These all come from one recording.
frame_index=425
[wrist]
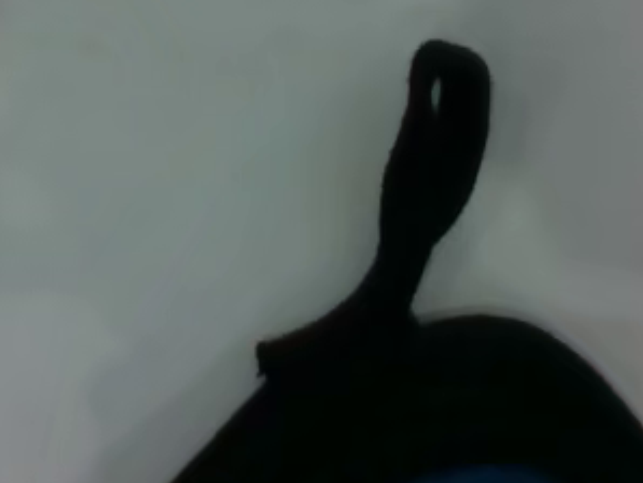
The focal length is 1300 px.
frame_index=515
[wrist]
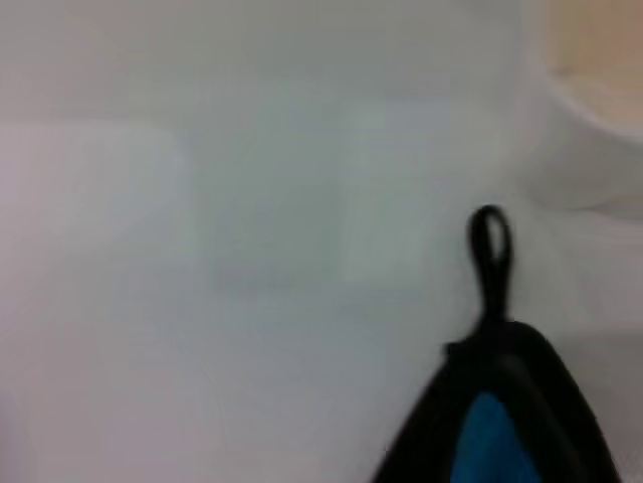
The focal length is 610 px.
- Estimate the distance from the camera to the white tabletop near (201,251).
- 21.8 cm
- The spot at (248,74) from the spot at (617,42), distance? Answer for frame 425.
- 5.7 cm
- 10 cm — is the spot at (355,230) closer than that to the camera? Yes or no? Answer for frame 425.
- no
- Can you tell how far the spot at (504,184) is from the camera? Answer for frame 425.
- 19.8 cm
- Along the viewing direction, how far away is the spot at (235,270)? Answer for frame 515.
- 21.7 cm
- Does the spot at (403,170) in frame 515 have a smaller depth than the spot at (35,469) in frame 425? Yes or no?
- no
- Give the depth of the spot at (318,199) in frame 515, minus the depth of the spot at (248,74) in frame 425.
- 3.1 cm
